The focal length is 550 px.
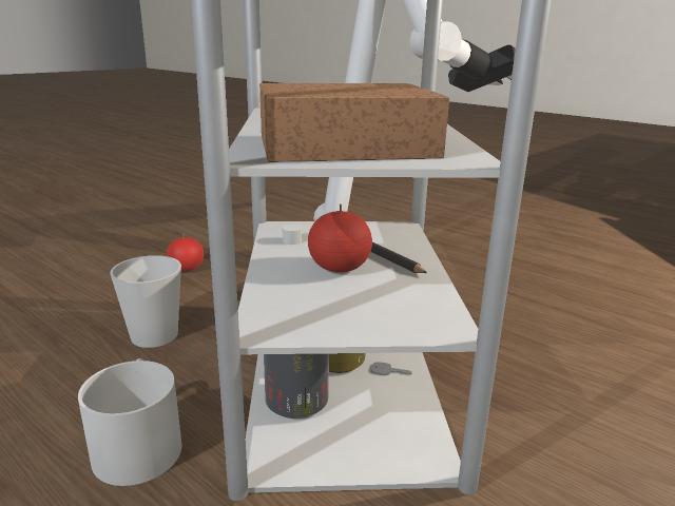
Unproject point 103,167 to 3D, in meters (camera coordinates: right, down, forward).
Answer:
(-0.704, -0.259, 1.663)

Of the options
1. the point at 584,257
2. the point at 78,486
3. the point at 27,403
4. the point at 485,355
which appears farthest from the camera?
the point at 584,257

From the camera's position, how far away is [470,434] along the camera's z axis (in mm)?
496

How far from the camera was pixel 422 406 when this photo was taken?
0.631 meters

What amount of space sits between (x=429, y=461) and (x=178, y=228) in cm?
80.7

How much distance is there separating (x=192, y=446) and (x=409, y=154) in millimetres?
374

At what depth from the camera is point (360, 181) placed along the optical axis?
5.116 feet

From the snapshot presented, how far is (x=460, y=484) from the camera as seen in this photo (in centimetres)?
52.2

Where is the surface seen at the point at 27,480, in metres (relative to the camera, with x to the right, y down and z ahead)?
(-0.296, 0.217, 0.527)

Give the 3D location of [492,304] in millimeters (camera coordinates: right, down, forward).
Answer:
(124, 41, 444)

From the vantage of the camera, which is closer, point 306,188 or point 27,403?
point 27,403

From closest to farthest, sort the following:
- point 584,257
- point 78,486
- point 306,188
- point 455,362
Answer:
point 78,486, point 455,362, point 584,257, point 306,188

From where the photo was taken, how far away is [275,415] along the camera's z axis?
0.611 metres

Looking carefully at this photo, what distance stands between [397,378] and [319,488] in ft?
0.640

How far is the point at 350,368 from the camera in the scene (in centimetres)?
68.3

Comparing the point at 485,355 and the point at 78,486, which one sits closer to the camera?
the point at 485,355

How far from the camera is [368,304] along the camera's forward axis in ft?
1.753

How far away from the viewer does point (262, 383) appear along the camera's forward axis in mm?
666

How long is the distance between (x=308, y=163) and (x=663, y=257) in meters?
0.936

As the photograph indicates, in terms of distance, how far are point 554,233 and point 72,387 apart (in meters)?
0.971

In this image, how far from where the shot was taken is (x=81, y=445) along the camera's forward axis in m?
0.571

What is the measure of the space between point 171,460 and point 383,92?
40.3cm

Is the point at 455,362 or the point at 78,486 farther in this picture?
the point at 455,362
